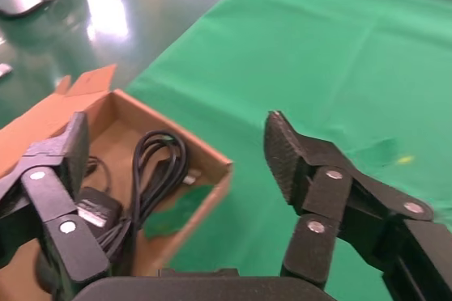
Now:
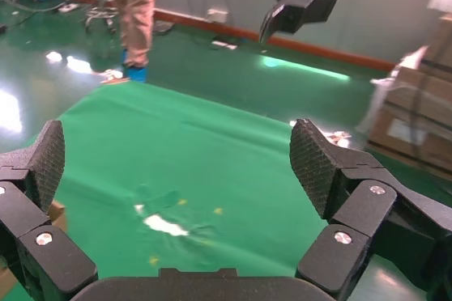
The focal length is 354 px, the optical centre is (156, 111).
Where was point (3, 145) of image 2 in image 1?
[115, 52]
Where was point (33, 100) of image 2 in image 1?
[143, 3]
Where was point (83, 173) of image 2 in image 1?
[240, 103]
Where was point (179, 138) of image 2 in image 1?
[383, 55]
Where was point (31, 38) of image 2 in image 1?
out of view
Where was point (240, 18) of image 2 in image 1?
out of view
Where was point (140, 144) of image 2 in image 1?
[321, 63]
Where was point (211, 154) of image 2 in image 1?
[444, 83]
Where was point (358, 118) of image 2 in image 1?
out of view
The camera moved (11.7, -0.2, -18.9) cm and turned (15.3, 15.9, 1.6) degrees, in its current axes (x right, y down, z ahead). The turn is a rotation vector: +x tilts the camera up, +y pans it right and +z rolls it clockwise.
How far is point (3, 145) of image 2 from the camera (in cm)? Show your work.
Match in image 1: (115, 52)
Lens distortion: small
With the camera's turn undone = (115, 52) rotated by (-15.3, -15.9, -1.6) degrees = (9, 150)
Shift in x = 9 - 3 = 6 px, too small to triangulate
Depth by eye: about 184.5 cm
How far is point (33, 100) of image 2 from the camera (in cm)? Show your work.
Match in image 1: (143, 3)
Lens distortion: small
With the camera's turn undone = (143, 3) rotated by (-15.3, -15.9, -1.6) degrees = (42, 100)
Shift in x = 42 - 33 = 9 px, too small to triangulate
Depth by eye: about 220.5 cm
